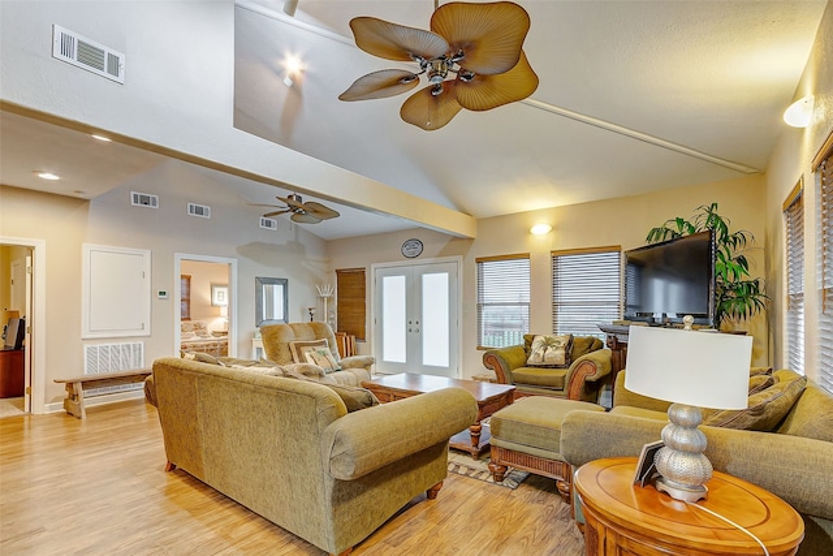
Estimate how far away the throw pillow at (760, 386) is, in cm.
203.5
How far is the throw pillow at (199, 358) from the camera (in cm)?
290.6
